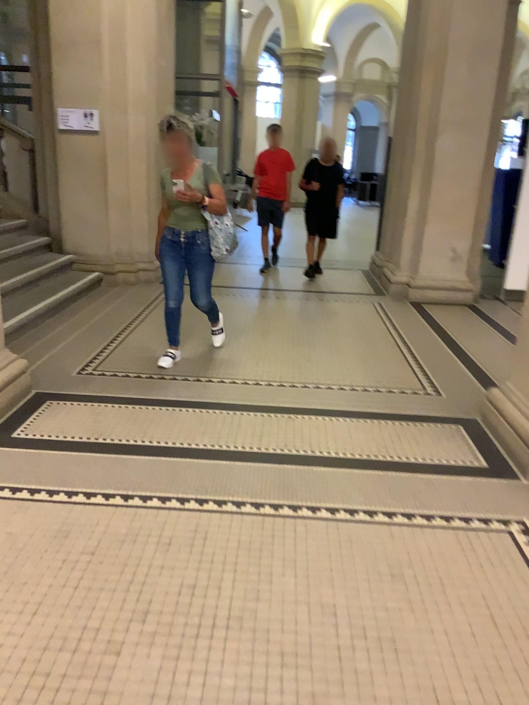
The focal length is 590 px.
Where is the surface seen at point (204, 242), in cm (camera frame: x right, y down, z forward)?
(-41, -71, 406)

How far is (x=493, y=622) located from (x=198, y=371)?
8.32 ft

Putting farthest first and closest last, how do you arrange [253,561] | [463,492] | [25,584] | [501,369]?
1. [501,369]
2. [463,492]
3. [253,561]
4. [25,584]

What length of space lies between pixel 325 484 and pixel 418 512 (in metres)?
0.43

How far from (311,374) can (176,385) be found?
953 millimetres

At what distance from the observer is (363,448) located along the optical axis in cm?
306

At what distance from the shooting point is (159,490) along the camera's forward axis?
101 inches

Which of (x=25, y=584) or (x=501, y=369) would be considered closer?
(x=25, y=584)

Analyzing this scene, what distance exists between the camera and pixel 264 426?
3260 millimetres

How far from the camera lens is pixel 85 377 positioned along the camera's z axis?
3.83 m

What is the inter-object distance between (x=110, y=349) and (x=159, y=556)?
97.8 inches

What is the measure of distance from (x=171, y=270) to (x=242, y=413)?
1342 millimetres

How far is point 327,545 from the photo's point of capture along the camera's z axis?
2.24 meters

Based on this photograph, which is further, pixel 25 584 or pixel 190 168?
pixel 190 168

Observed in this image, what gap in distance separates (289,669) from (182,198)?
306 cm

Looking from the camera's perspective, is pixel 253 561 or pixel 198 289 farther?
pixel 198 289

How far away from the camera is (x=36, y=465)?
2.74 metres

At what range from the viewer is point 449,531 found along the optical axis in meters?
2.38

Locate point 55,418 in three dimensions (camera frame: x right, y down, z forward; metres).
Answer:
(-1.15, 0.41, 3.23)

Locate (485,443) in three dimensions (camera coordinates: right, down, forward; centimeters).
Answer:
(119, 53, 315)

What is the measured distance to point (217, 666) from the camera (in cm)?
168

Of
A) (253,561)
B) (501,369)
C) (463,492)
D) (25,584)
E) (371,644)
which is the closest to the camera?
(371,644)

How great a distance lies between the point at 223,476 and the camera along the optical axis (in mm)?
2719
